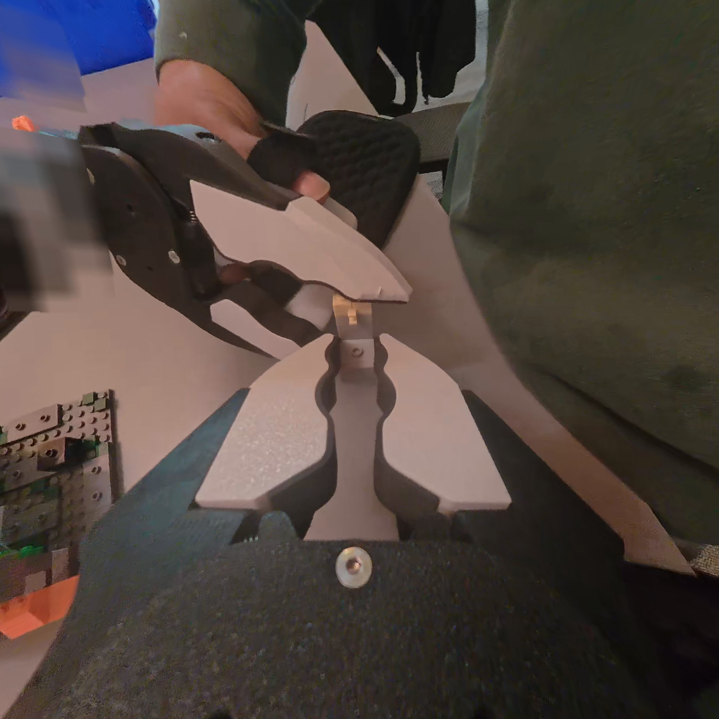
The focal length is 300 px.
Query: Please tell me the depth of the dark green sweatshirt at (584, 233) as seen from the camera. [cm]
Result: 15.4 centimetres
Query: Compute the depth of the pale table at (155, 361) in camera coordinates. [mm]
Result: 228 millimetres
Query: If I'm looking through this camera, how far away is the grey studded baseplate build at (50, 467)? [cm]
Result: 18.4 centimetres
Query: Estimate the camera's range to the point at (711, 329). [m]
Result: 0.120 metres
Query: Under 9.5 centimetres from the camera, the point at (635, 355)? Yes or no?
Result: No
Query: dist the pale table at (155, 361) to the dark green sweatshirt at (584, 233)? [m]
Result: 0.287 metres
